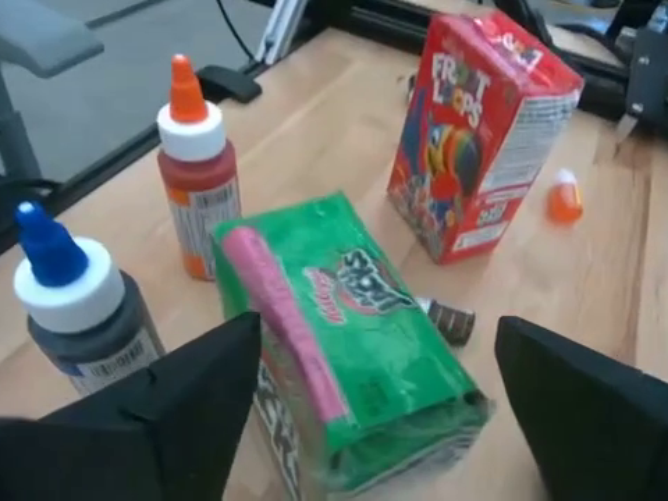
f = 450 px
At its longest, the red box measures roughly 0.122 m.
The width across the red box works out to 0.077 m.
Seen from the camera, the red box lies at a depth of 0.200 m.
